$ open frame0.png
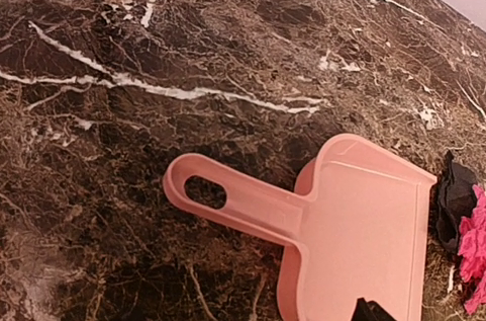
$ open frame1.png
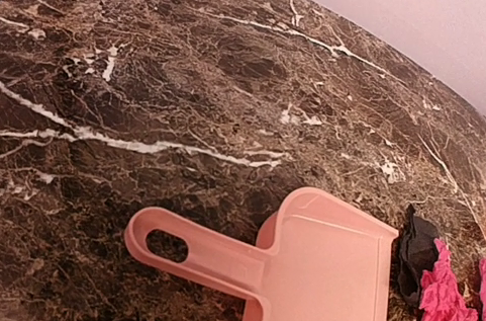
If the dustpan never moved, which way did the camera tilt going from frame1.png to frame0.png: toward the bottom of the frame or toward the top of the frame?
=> toward the bottom of the frame
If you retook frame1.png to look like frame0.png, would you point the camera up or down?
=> down
